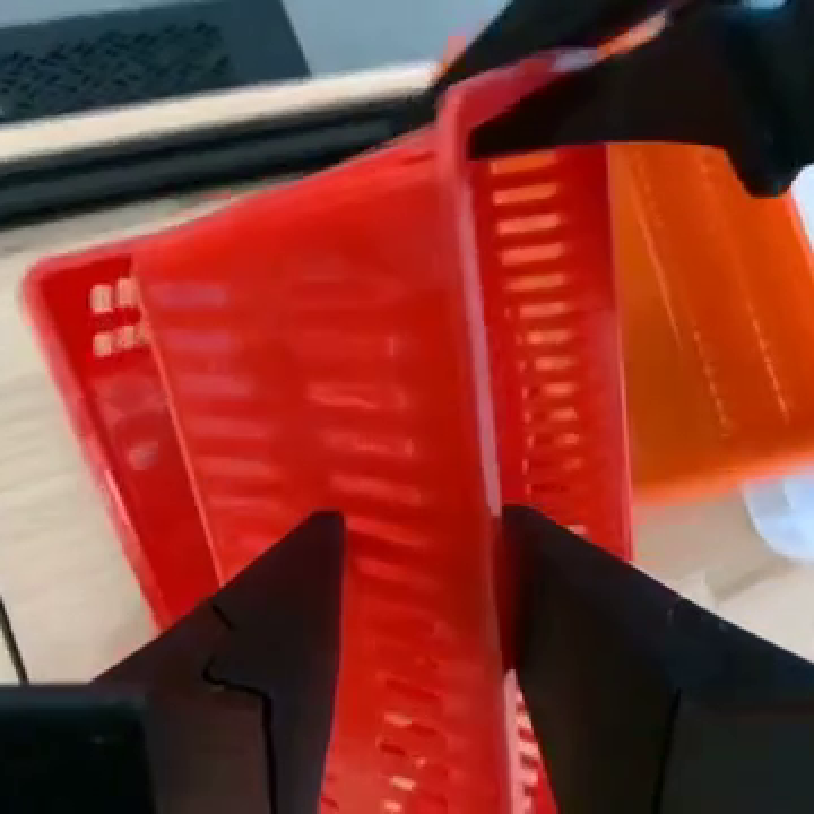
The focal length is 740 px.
1. Along the tool's pointing axis, how far past the tip is the orange basket at x=742, y=392? Measure in cm. Tell me briefly.
Estimated 15.4 cm.
2. is the orange basket at x=742, y=392 on the gripper's right side
True or false?
True
